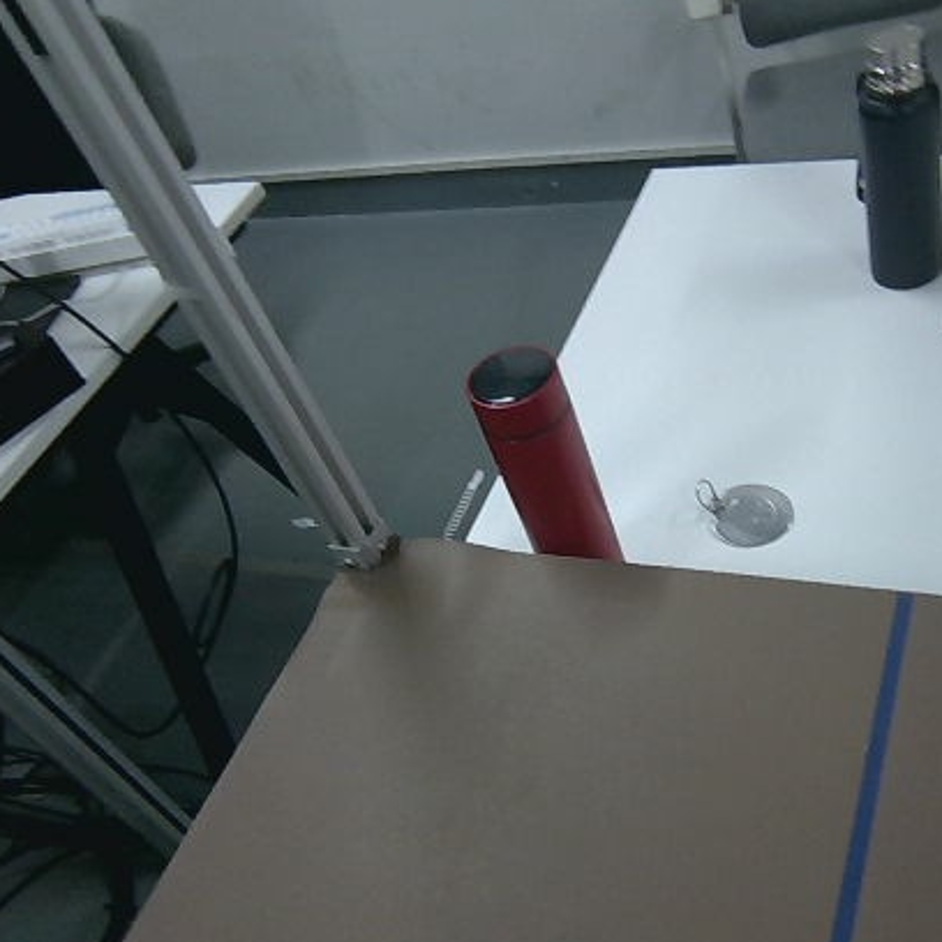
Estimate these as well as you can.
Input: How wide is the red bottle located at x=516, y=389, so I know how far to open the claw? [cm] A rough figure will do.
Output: 5 centimeters.
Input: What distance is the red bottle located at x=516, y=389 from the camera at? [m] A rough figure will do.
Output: 0.62 meters.
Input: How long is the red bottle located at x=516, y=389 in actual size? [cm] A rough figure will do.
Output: 14 centimeters.
